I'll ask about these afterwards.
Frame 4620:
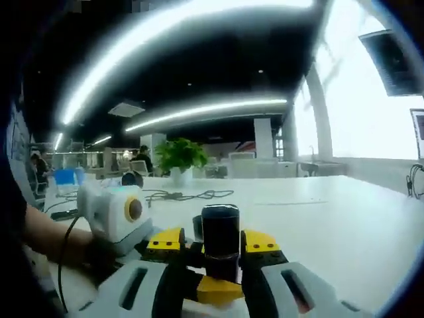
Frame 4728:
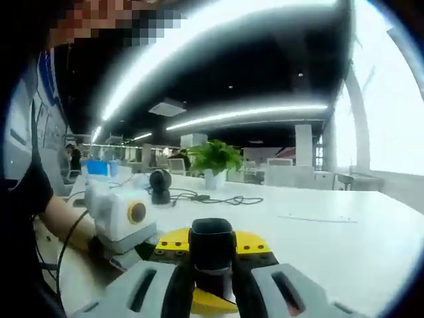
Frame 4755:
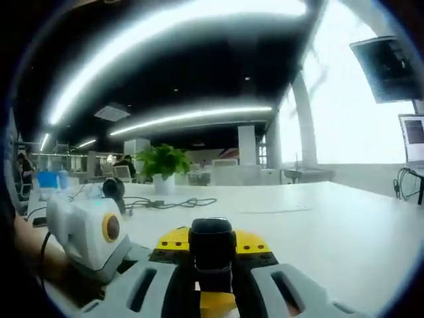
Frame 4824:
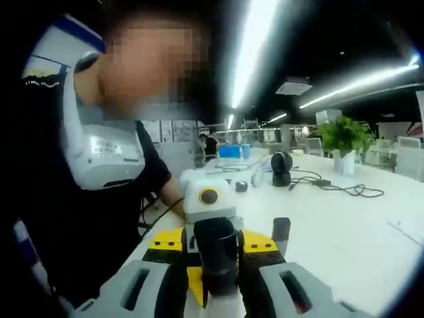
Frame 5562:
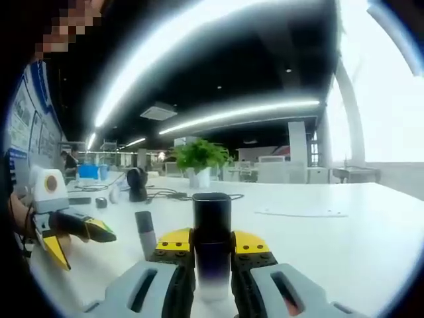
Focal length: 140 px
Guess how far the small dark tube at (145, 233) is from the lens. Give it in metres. Approximately 0.16 metres
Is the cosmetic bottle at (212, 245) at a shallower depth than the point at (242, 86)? Yep
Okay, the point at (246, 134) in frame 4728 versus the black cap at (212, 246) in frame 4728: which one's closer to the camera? The black cap at (212, 246) in frame 4728
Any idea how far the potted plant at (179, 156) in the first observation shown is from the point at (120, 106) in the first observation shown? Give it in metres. Approximately 3.39 metres
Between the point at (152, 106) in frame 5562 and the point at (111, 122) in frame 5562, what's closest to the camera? The point at (152, 106) in frame 5562
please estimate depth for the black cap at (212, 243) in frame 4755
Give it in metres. Approximately 0.09 metres
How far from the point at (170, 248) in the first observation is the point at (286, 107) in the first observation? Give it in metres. Approximately 5.25 metres
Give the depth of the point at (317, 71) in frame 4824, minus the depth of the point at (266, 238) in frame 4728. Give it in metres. 1.90 metres
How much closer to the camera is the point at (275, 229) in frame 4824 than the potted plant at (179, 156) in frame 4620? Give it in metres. 0.66 metres
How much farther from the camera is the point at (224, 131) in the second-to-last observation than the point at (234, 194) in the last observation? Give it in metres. 4.60 metres
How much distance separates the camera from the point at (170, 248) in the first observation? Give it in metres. Approximately 0.07 metres
